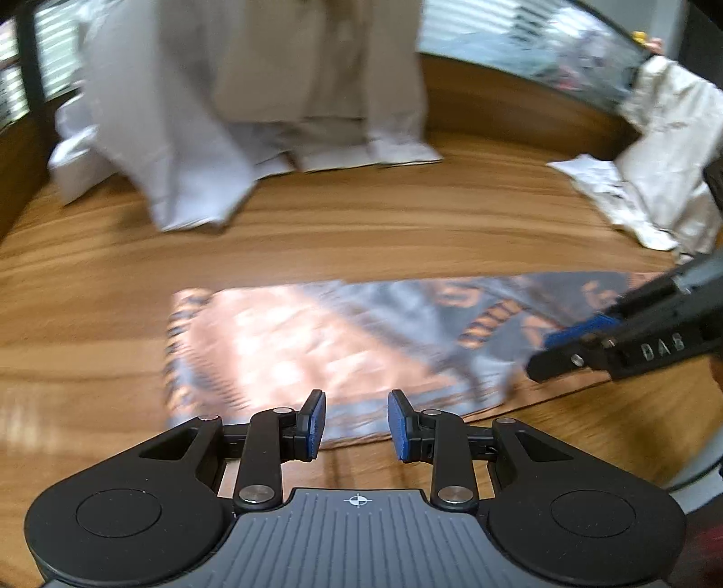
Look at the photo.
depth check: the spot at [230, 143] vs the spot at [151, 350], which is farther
The spot at [230, 143]
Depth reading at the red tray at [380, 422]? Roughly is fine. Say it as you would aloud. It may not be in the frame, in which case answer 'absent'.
absent
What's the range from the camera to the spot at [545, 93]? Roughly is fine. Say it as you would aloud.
Forty-seven centimetres
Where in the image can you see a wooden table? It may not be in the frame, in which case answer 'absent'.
[362, 226]
